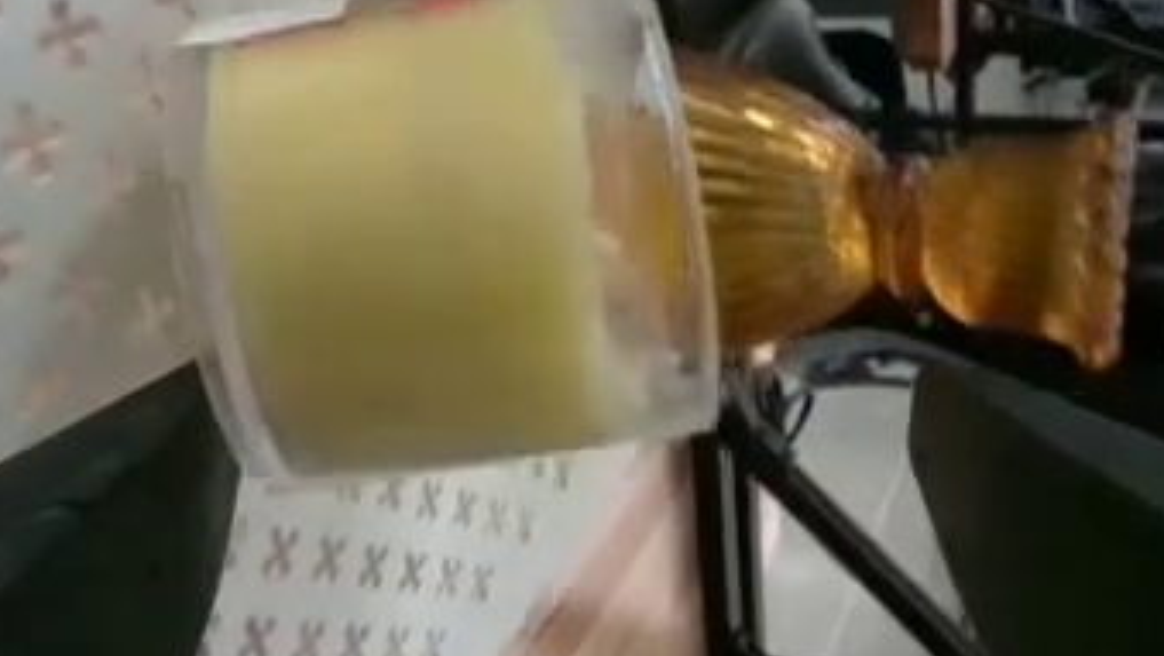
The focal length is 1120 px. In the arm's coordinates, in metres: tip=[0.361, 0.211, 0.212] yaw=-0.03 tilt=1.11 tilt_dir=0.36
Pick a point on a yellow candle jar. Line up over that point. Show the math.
Yellow candle jar: at (444, 231)
Where the gripper would land: (581, 419)
Error right in the image ≈ -0.022 m
Error up in the image ≈ 0.018 m
Image right, in the arm's axes = (cos(yaw), sin(yaw)) = (cos(-0.03), sin(-0.03)) = (1.000, -0.030)
Image up, in the arm's axes = (-sin(yaw), cos(yaw)) = (0.030, 1.000)
Move = error right × image right + error up × image up = -0.022 × (1.000, -0.030) + 0.018 × (0.030, 1.000) = (-0.021, 0.019) m
Target = tip + move = (0.361, 0.211) + (-0.021, 0.019) = (0.340, 0.230) m
Length of the move = √((-0.021)² + 0.019²) = 0.028 m
Lined up before the move (within 0.02 m)? 0.028 ≥ 0.02, so no
